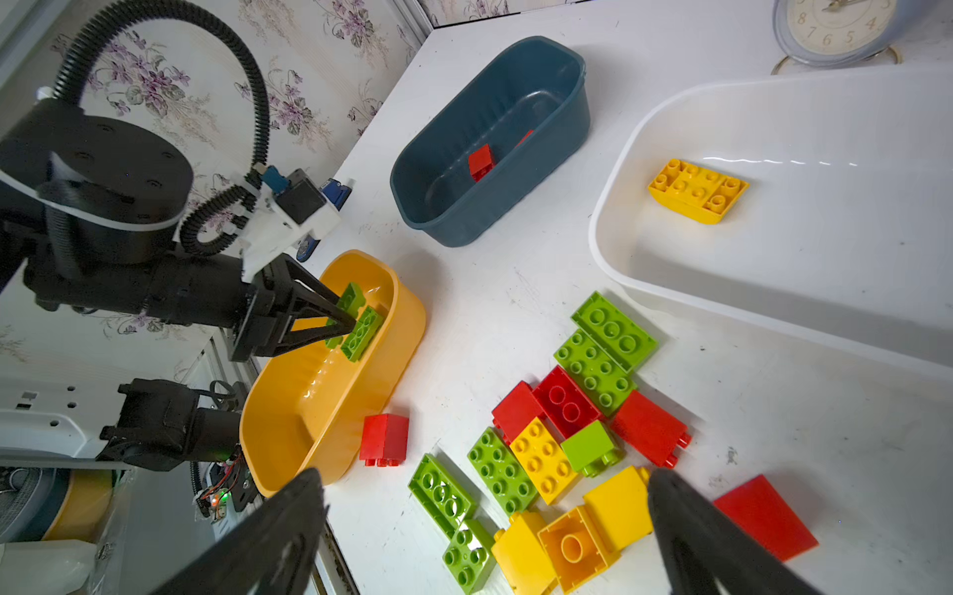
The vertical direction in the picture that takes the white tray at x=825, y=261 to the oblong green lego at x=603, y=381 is down.
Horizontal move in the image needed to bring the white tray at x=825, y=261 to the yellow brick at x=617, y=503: left.
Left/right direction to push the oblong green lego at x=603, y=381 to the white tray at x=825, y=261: right.
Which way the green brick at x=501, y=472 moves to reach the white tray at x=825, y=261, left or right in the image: right.
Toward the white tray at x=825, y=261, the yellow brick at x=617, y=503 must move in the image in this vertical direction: up.
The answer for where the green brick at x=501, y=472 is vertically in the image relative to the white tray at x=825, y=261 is down.
